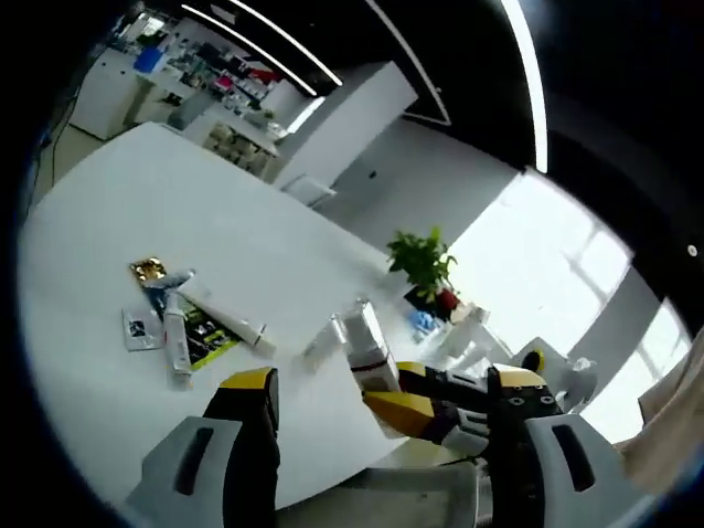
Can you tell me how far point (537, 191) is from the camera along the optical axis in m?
1.92

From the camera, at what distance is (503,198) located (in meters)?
2.17

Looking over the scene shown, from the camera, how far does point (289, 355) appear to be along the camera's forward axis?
1.249 ft

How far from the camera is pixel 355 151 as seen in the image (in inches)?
109.88

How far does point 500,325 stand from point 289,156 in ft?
9.74

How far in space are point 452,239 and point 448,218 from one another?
0.27m

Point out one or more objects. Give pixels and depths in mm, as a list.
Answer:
- potted plant [424, 264]: 1053 mm

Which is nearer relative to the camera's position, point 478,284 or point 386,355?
point 386,355

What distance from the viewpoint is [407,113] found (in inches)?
127.21

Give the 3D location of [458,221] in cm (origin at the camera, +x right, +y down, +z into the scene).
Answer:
(120.7, -49.5, 244.8)

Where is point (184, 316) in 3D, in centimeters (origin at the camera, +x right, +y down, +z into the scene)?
(-24.9, 7.3, 27.3)

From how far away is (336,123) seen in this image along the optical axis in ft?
7.83

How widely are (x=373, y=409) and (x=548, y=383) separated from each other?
137 mm

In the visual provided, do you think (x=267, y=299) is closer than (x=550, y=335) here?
Yes

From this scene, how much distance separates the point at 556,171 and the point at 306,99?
20.835 ft

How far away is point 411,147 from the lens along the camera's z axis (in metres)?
3.09

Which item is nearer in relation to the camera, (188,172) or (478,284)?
(188,172)

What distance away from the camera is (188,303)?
11.57 inches
